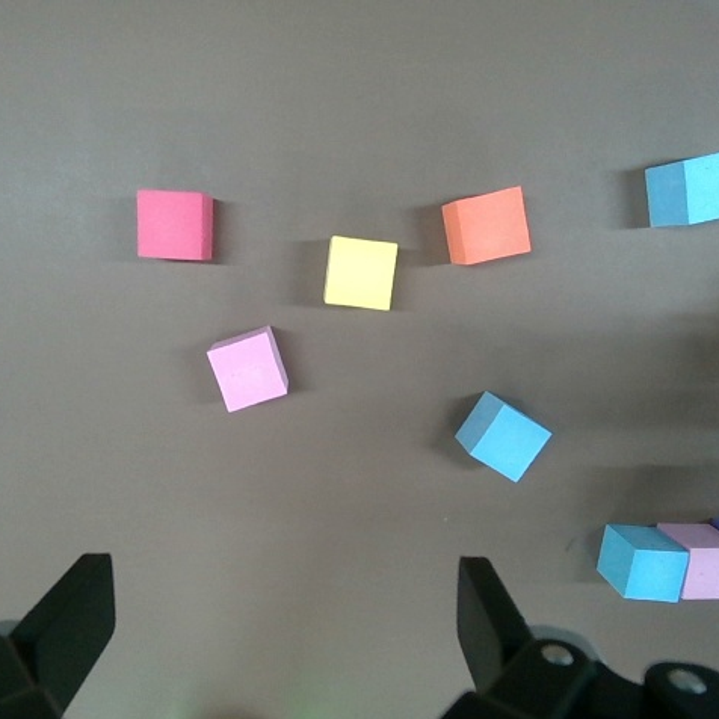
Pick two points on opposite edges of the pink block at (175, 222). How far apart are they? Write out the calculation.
Physical size ≈ 6.0 cm
Edge pixels: (175, 191), (175, 259)
Size in the image = 259 - 191 = 68 px
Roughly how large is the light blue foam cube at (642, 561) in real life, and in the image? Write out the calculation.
Physical size ≈ 8.2 cm
Edge pixels: (635, 598), (650, 527)
Size in the image = √((650 - 635)² + (598 - 527)²) = 73 px
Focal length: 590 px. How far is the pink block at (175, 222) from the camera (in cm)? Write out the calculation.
Distance from the camera = focal length × physical size / size in the image = 590 × 6.0 / 68 = 52.1 cm
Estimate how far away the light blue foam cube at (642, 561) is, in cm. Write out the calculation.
Distance from the camera = focal length × physical size / size in the image = 590 × 8.2 / 73 = 66.3 cm
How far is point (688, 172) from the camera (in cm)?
53.7
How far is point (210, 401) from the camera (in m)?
0.624
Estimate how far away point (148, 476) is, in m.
0.637
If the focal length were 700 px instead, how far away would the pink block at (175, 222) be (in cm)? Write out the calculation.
Distance from the camera = focal length × physical size / size in the image = 700 × 6.0 / 68 = 61.8 cm
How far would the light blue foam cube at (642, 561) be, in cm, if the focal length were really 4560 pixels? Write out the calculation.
Distance from the camera = focal length × physical size / size in the image = 4560 × 8.2 / 73 = 512.2 cm
